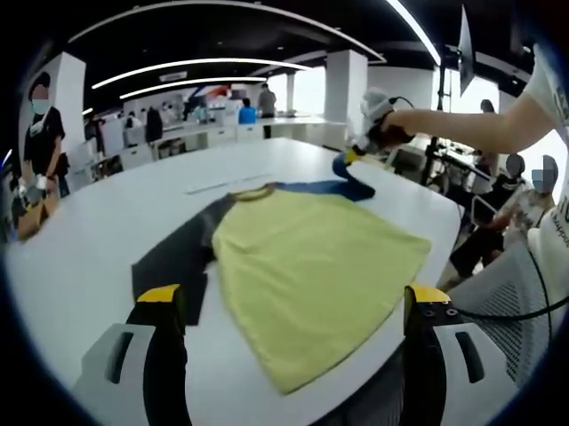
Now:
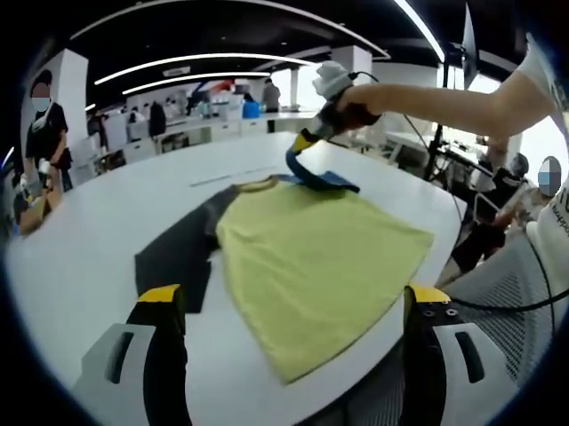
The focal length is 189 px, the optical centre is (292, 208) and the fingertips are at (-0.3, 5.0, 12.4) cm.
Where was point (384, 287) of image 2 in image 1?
[381, 296]
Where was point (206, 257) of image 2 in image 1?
[202, 269]
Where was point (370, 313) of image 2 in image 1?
[367, 324]
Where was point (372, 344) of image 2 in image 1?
[369, 354]
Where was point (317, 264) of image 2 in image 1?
[314, 275]
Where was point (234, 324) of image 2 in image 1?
[231, 336]
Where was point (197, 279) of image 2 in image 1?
[194, 291]
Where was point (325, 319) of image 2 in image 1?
[323, 331]
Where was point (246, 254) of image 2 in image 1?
[243, 265]
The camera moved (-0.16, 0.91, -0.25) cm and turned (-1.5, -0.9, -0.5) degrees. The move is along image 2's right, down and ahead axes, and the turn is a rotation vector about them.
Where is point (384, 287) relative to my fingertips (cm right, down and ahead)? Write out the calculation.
Match in image 1: (381, 296)
Lens distortion: too large to triangulate
Depth ≈ 22.5 cm
Right of the camera ≈ 12.9 cm
Down from the camera ≈ 11.1 cm
Offset = (right, down, depth) - fingertips = (12.9, 11.1, 22.5) - (-0.3, 5.0, 12.4) = (13.2, 6.1, 10.1) cm
Is that point where the fingertips would close? no
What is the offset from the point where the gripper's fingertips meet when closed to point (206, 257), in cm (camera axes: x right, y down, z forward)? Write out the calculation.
Match in image 1: (202, 269)
Lens distortion: too large to triangulate
Depth ≈ 26.6 cm
Right of the camera ≈ -13.4 cm
Down from the camera ≈ 7.6 cm
Offset = (right, down, depth) - fingertips = (-13.4, 7.6, 26.6) - (-0.3, 5.0, 12.4) = (-13.1, 2.6, 14.2) cm
Is that point where the fingertips would close? no
